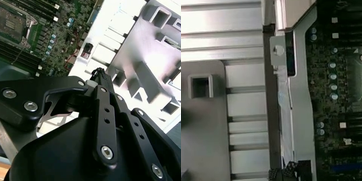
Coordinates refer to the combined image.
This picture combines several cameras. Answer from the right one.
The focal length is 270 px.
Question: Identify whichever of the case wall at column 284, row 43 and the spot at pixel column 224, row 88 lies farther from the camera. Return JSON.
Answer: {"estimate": "spot at pixel column 224, row 88"}

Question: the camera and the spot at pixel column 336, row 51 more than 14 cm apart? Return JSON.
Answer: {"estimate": true}

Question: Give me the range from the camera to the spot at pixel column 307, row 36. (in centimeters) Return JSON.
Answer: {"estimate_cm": 35.1}

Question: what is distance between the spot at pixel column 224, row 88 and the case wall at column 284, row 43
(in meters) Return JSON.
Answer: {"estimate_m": 0.171}

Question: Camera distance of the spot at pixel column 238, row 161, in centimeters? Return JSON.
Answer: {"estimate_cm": 37.4}

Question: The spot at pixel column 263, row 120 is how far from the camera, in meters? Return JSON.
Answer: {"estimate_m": 0.374}

